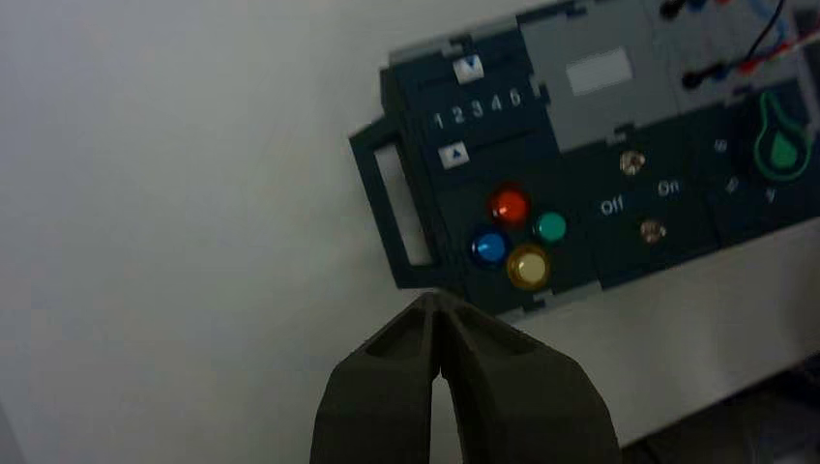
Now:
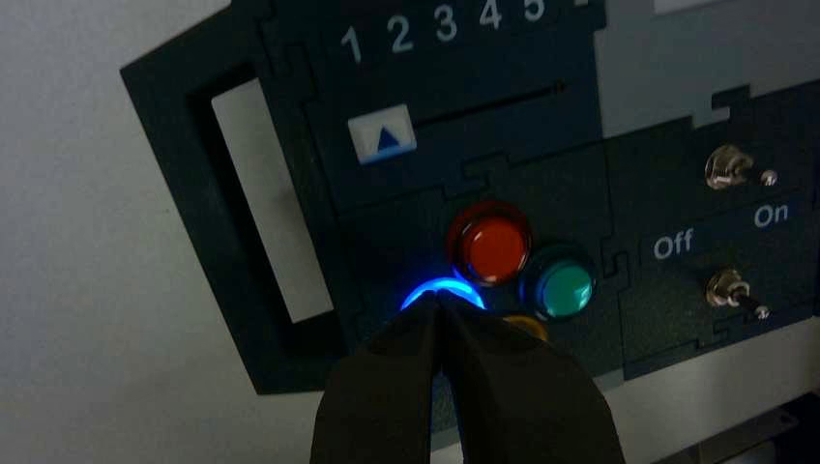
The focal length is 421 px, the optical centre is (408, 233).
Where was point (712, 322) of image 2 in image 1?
[649, 252]
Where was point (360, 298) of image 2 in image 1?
[447, 234]
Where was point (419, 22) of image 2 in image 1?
[465, 109]
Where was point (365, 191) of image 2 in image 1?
[447, 182]
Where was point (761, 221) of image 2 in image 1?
[662, 191]
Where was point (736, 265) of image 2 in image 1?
[654, 217]
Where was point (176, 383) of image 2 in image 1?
[331, 330]
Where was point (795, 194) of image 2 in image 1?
[679, 175]
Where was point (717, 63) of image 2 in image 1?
[612, 113]
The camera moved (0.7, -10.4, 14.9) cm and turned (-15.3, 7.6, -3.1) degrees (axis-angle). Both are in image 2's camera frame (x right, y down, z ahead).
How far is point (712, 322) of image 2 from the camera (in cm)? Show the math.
Same point in image 1: (649, 252)
Lens distortion: small
With the camera's turn undone = (649, 252) rotated by (15.3, -7.6, 3.1) degrees = (585, 151)
Disparity in y = 151 - 322 = -171 px
Pixels from centre = 151 - 233 = -82 px
Depth = (focal length * move down - pixels from centre * move ahead) / disparity = (421 * (-10.4) - (-82) * 14.9) / (-171) = (-4378.4 - (-1221.8)) / (-171) = -3156.6 / (-171) = 18.5 cm
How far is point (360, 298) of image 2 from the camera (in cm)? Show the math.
Same point in image 1: (447, 234)
Lens distortion: small
With the camera's turn undone = (447, 234) rotated by (15.3, -7.6, 3.1) degrees = (394, 120)
Disparity in y = 120 - 298 = -178 px
Pixels from centre = 120 - 233 = -113 px
Depth = (focal length * move down - pixels from centre * move ahead) / disparity = (421 * (-10.4) - (-113) * 14.9) / (-178) = (-4378.4 - (-1683.7)) / (-178) = -2694.7 / (-178) = 15.1 cm
